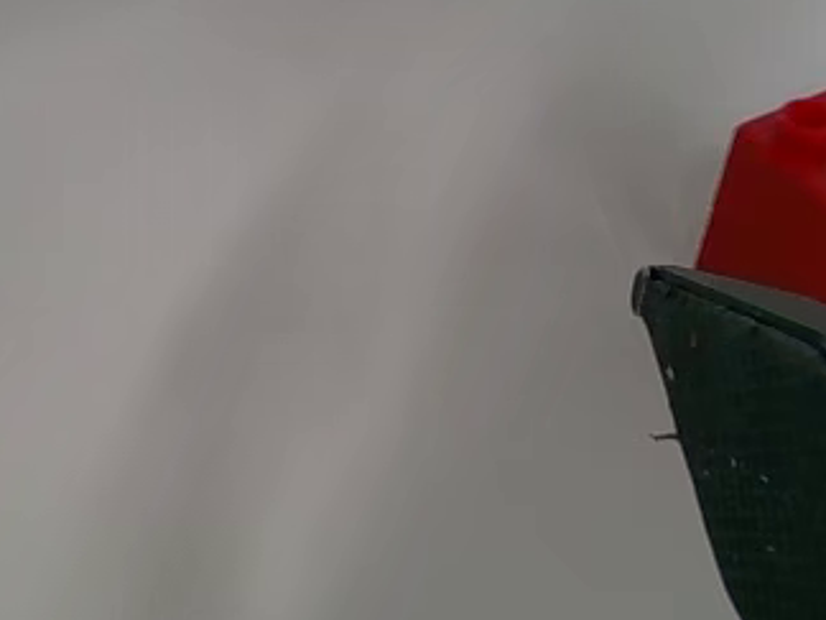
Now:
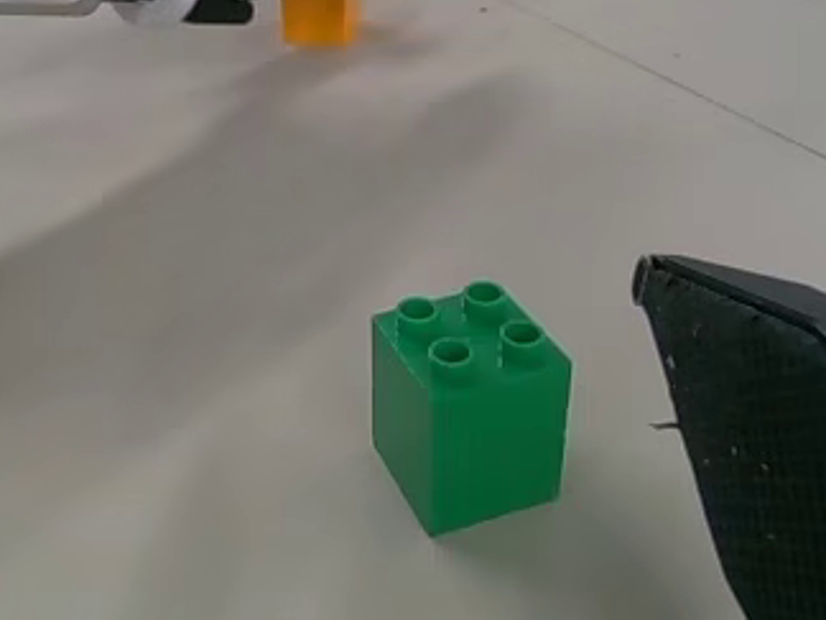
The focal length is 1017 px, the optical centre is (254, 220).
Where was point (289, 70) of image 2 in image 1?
out of view
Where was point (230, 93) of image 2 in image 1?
out of view
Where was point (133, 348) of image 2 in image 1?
out of view
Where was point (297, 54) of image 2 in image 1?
out of view
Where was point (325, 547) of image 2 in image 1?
[369, 36]
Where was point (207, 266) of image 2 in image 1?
out of view
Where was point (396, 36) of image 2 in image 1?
out of view
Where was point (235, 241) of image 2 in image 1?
out of view
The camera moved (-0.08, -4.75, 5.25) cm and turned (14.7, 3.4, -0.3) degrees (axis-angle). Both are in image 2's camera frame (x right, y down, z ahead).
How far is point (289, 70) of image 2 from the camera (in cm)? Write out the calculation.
Match in image 1: out of view, so can't triangulate
Estimated depth ≈ 44.6 cm
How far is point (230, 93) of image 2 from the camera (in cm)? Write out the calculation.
Match in image 1: out of view, so can't triangulate
Estimated depth ≈ 42.9 cm
